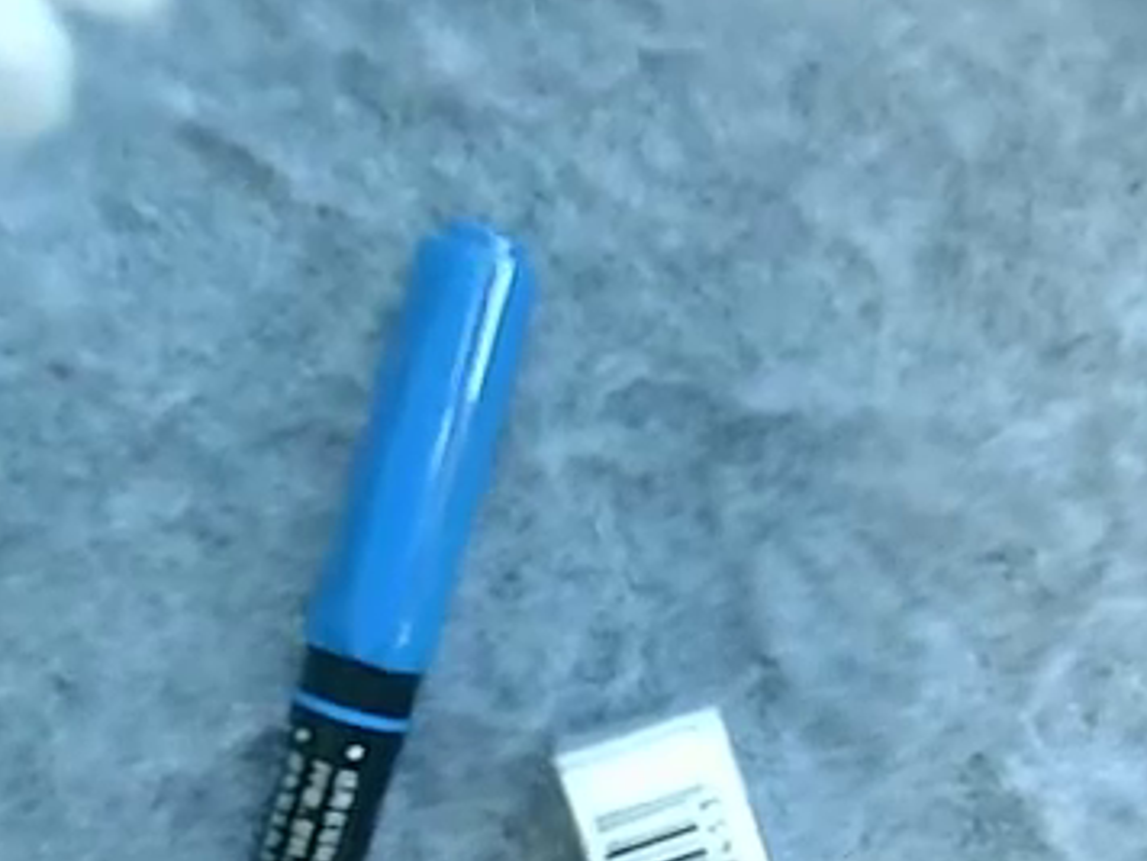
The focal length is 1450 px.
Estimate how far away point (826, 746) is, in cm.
14.6
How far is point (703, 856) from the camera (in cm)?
13.9
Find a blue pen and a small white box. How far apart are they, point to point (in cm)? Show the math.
Blue pen: at (449, 372), depth ≈ 13.3 cm
Small white box: at (655, 794), depth ≈ 13.9 cm
Offset in the image plane ≈ 4.4 cm
Depth offset = 13.9 − 13.3 = 0.6 cm
Straight-line distance = √(offset in the image plane² + depth offset²) = √(4.4² + 0.6²) = 4.4 cm
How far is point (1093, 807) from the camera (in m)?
0.15
